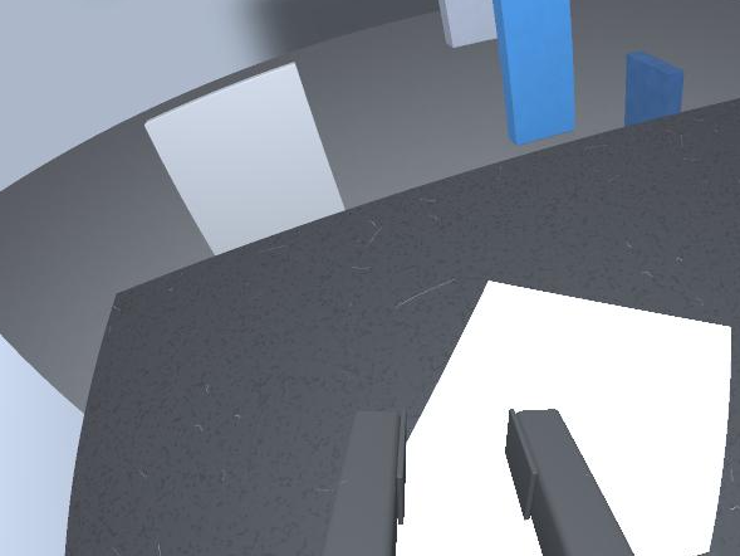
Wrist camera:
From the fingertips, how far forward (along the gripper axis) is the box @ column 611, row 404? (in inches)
1.1 inches
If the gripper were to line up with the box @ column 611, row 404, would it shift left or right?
right
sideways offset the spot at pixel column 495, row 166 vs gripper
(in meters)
right: 0.060 meters
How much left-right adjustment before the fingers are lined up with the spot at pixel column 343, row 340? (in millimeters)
left: 59 millimeters
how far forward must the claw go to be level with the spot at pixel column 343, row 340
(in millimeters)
175 millimeters
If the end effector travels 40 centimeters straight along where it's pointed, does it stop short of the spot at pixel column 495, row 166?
no
